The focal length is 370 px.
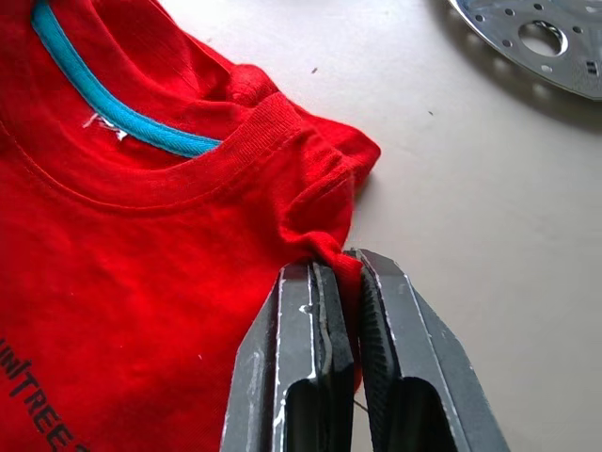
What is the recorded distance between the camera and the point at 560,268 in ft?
0.496

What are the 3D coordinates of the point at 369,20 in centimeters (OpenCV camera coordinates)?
(3.7, -11.4, 20.4)

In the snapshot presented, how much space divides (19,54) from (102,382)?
14.3cm

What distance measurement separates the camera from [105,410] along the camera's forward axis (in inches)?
4.54

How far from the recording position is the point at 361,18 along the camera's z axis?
20.4 centimetres

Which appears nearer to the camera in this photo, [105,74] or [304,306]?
[304,306]

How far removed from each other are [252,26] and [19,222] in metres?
0.144

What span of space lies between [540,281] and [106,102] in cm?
19.6

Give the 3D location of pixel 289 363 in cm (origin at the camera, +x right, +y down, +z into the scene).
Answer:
(-0.2, 2.3, 6.0)

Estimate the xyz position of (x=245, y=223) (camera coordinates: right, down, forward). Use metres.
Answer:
(-0.019, 0.000, 0.125)

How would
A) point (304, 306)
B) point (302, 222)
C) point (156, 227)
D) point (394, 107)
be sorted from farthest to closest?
1. point (394, 107)
2. point (156, 227)
3. point (302, 222)
4. point (304, 306)

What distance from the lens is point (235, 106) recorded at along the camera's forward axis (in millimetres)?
140

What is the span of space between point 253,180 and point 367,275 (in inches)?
2.39

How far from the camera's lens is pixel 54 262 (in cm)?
13.4

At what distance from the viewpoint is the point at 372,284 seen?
7.5 cm

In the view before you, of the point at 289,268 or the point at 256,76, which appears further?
the point at 256,76

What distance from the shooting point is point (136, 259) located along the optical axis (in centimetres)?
13.2

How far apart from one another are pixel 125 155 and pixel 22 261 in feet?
0.177

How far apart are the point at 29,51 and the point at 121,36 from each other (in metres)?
0.039

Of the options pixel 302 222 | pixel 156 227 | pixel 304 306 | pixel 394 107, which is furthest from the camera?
pixel 394 107

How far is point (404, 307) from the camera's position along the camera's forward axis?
0.229 ft

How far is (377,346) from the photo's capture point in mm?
67

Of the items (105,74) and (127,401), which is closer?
(127,401)
